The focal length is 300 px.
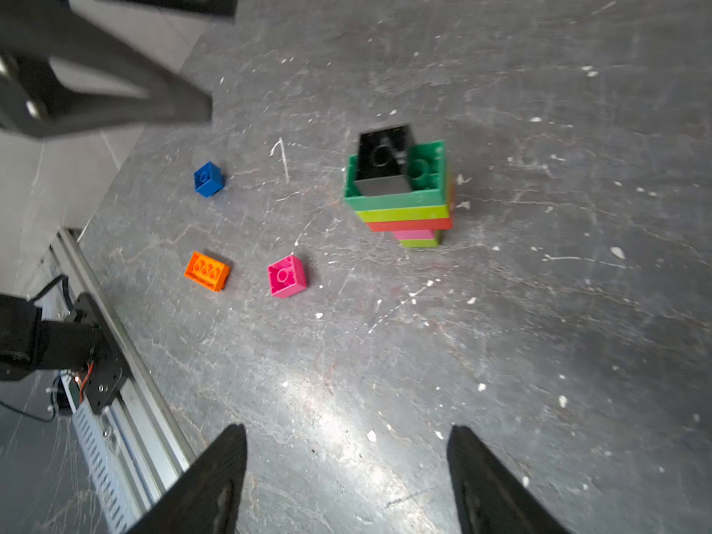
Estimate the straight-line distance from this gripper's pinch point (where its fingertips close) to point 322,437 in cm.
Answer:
20.0

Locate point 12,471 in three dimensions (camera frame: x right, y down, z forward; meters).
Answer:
(-0.521, 0.290, 0.446)

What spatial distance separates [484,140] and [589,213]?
0.344ft

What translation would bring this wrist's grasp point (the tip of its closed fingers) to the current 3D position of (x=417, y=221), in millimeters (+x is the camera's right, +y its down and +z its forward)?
(45, -82, 125)

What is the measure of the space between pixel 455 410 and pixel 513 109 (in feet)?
0.82

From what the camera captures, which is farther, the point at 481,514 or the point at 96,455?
the point at 96,455

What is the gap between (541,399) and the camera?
0.21 m

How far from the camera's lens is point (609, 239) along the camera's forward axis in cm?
22.1

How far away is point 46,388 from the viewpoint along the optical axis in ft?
1.53

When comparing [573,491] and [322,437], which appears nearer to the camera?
[573,491]

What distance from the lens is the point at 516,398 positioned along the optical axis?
0.22 metres

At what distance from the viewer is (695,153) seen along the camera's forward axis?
213 mm

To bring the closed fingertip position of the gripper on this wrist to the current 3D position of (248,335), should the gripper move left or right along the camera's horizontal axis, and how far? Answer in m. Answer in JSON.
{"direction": "left", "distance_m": 0.120}

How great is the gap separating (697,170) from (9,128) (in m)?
0.38

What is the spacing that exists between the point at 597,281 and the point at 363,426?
20.9 centimetres

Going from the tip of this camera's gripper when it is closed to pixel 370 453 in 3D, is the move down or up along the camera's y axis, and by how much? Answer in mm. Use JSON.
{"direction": "down", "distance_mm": 94}

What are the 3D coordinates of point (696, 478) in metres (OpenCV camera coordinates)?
(0.197, 0.114, 0.175)

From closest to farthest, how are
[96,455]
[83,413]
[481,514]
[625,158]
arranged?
[481,514], [625,158], [96,455], [83,413]

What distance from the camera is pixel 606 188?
230 millimetres

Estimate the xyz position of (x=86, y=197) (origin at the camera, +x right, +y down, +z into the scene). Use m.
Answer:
(-0.547, -0.131, 0.602)

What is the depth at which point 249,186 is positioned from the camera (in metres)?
0.40

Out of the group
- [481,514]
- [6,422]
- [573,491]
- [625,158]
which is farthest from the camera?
[6,422]

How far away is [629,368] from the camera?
19.9 centimetres

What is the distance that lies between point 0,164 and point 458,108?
733 millimetres

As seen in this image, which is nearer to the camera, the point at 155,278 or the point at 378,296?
the point at 378,296

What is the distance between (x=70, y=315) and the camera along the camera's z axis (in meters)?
0.46

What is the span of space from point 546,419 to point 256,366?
0.26 metres
